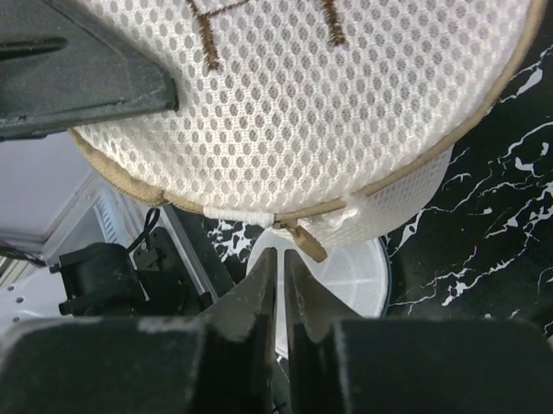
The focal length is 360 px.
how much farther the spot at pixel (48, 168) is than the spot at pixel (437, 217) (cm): 28.0
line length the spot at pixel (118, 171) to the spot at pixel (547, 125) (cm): 33.9
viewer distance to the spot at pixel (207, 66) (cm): 10.7
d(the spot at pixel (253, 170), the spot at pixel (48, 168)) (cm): 62.9
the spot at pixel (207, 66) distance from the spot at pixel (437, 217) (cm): 28.5
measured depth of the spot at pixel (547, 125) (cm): 29.9
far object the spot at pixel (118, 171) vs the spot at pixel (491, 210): spot at pixel (491, 210)
